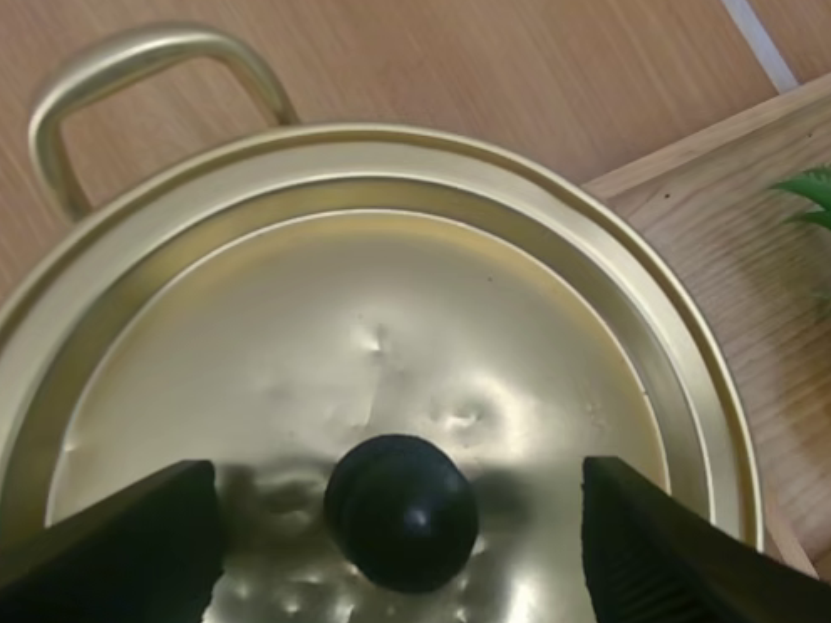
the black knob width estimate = 2.9 centimetres
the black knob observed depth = 10.8 centimetres
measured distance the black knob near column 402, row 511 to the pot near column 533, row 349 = 5.7 centimetres
